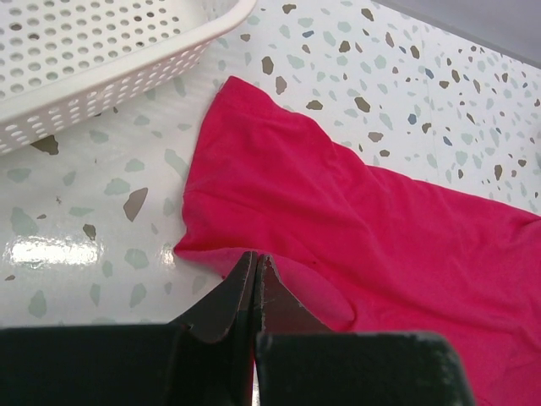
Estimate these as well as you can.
what depth is pixel (111, 244) at
Measure in cm. No need to be exact. Format: JSON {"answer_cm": 23}
Please report the distance between the lens and pixel (264, 163). Measure in cm. No need to be exact. Format: JSON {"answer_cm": 28}
How far into the scene is pixel (202, 315), counting from the camera, in cm? No need to be exact. Format: JSON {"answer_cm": 8}
Pixel (488, 21) to pixel (111, 244), how far, in cm? No need to be exact. Format: JSON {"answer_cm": 58}
Pixel (488, 21) closer than 95 cm to the lens? Format: JSON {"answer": true}
Estimate the camera's range to pixel (237, 78). Measure in cm. No need to be exact. Format: JSON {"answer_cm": 29}
